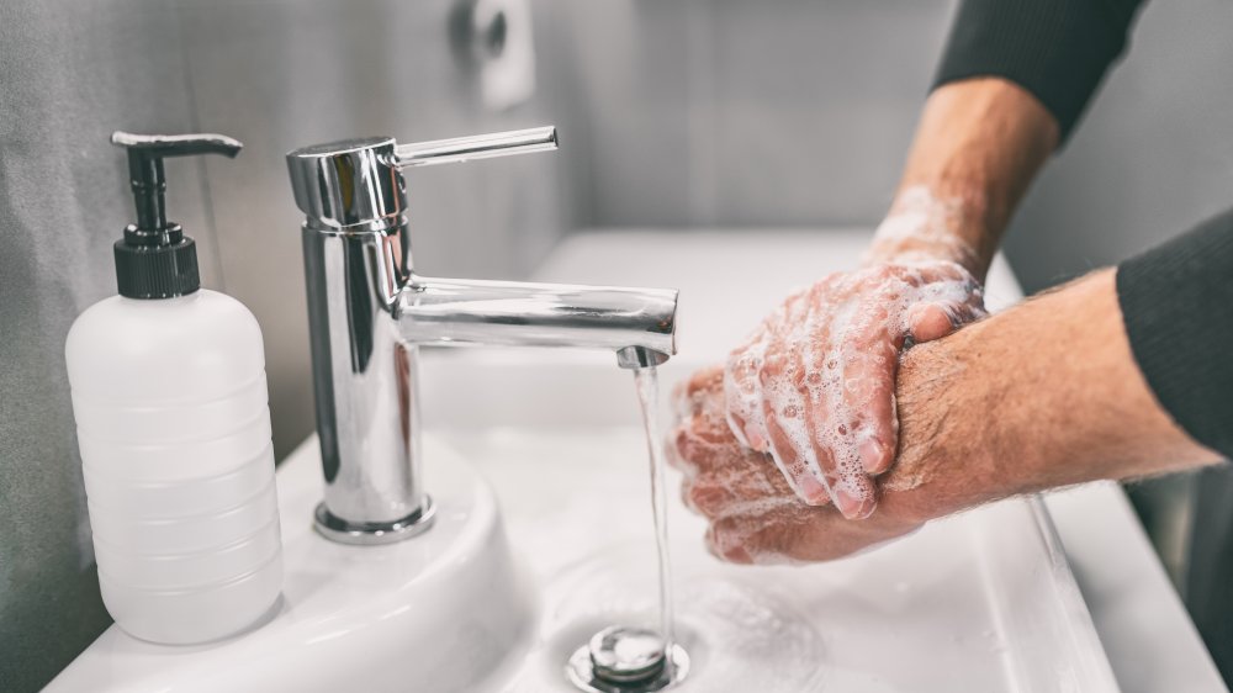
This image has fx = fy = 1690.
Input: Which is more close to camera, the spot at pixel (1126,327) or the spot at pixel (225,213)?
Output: Closer: the spot at pixel (1126,327)
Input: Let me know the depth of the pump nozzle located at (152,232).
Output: Depth: 61.3 cm.
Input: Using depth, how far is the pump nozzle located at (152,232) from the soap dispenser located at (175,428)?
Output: Best guess: 7.2 cm.
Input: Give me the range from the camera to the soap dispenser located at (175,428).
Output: Its depth is about 61.2 cm.
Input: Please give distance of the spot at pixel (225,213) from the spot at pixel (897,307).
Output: Approximately 30.4 cm.
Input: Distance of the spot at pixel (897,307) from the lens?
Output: 72.1 cm, roughly.
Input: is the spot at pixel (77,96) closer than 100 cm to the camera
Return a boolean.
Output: True
